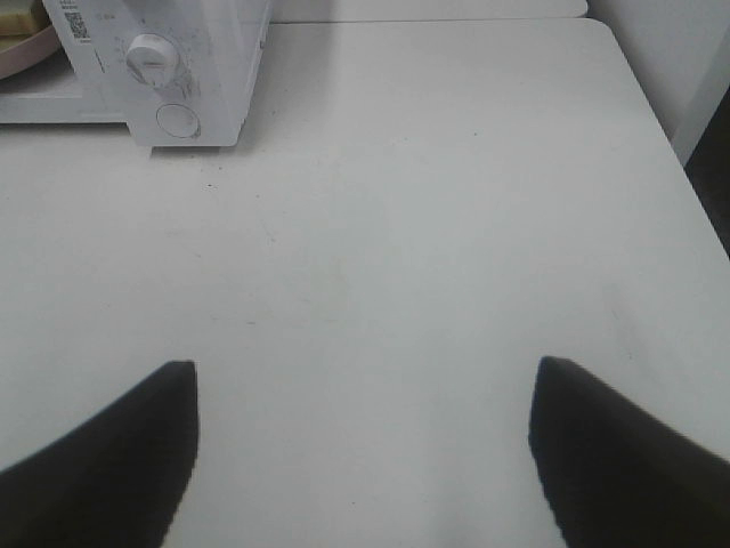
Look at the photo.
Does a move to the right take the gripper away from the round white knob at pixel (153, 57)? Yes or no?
yes

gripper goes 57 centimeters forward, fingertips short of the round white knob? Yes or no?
no

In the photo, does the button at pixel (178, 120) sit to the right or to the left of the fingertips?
left

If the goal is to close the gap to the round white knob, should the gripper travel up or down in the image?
up

